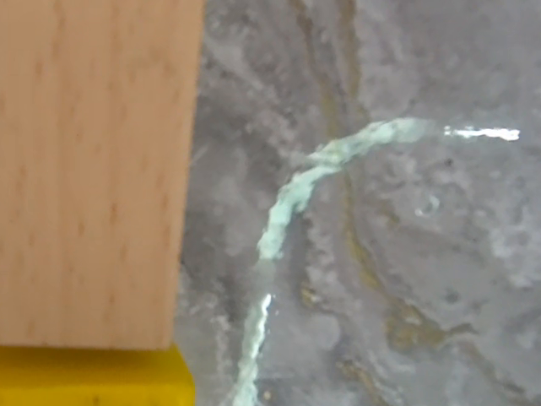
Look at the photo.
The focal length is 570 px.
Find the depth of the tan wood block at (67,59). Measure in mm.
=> 61 millimeters.
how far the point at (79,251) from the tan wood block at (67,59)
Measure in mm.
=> 21 millimeters.
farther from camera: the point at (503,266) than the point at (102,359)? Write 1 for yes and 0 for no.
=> 1
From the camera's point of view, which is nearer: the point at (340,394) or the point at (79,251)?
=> The point at (79,251).
